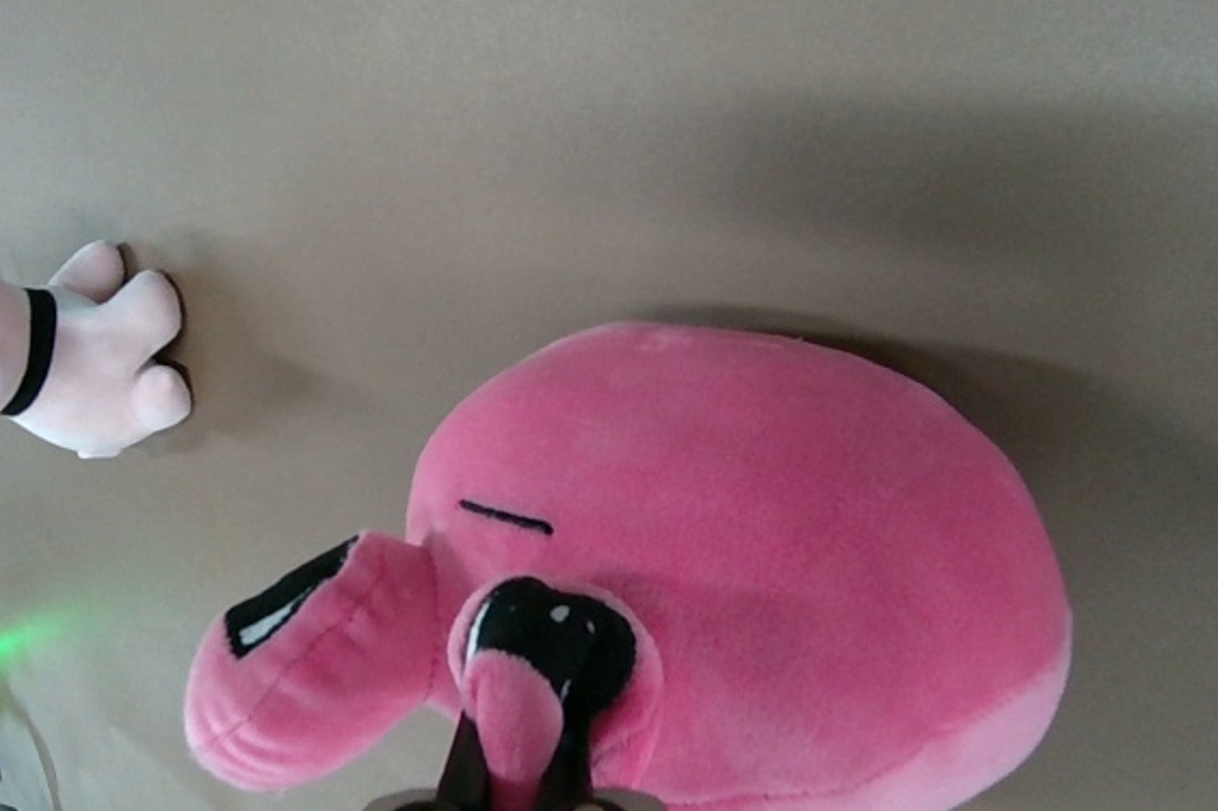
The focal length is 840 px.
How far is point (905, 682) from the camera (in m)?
0.187
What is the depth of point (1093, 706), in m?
0.260
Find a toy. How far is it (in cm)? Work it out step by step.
Position in the image: (792, 552)
Edges: (185, 719), (1040, 519)
Span in the image = √((1040 - 185)² + (719 - 519)²) = 878 px
Actual span ≈ 21.0 cm
Depth = focal length · actual span / span in the image = 840 · 21.0 / 878 = 20.1 cm
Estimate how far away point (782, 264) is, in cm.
27.4
